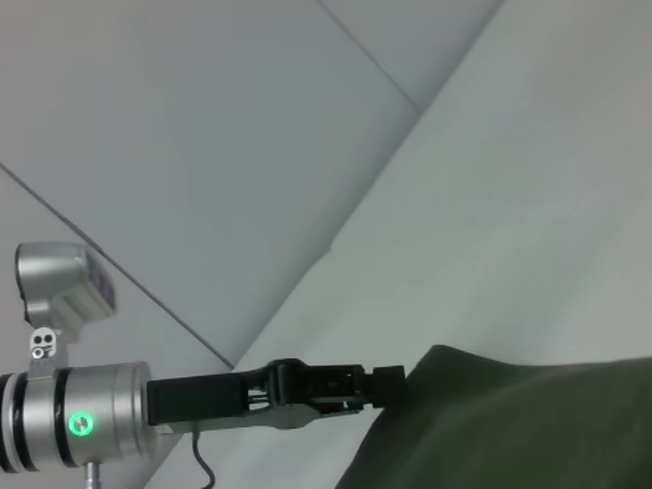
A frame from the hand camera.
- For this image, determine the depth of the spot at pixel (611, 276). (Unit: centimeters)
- roughly 50.0 cm
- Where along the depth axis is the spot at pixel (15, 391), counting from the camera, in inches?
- roughly 20.3 in
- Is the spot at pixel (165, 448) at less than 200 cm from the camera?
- yes
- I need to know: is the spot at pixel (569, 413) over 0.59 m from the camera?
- no
